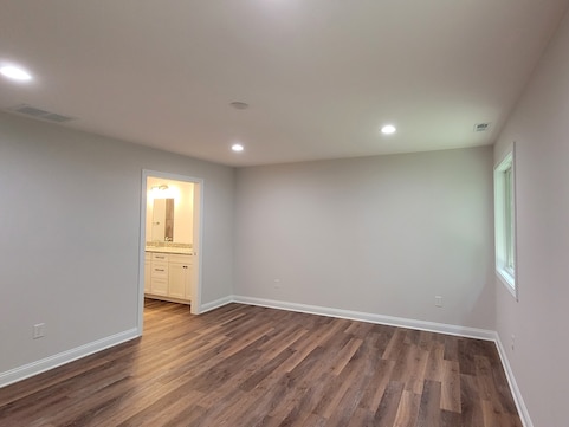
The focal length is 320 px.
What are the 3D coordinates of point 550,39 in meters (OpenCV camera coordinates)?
(1.38, -0.90, 1.52)

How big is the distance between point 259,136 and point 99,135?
180cm

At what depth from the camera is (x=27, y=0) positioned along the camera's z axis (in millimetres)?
1479

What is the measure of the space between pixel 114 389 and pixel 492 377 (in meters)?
3.40

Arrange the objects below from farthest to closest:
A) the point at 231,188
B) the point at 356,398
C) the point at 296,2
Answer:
the point at 231,188, the point at 356,398, the point at 296,2

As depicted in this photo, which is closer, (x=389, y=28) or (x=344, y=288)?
(x=389, y=28)

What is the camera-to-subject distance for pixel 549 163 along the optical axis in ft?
5.16

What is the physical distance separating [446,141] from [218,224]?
3.67 m

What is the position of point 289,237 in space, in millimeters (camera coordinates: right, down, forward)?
(99, 388, 5228)

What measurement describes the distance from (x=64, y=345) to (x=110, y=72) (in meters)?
2.86

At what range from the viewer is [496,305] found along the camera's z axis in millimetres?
3632

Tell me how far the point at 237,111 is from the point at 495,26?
1945 mm

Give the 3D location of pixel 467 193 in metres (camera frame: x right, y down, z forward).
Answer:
(2.36, -0.26, 3.88)

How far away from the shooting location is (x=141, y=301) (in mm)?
4228

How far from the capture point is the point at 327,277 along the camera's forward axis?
192 inches

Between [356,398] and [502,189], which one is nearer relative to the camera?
[356,398]

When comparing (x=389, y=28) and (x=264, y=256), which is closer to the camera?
(x=389, y=28)

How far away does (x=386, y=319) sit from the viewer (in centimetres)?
439

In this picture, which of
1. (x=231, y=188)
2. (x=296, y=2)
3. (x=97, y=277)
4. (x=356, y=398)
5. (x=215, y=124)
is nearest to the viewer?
(x=296, y=2)

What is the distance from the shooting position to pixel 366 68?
1912 millimetres

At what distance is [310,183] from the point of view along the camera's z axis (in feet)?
16.5

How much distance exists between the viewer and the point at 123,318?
404cm

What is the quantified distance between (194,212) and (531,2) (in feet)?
15.2
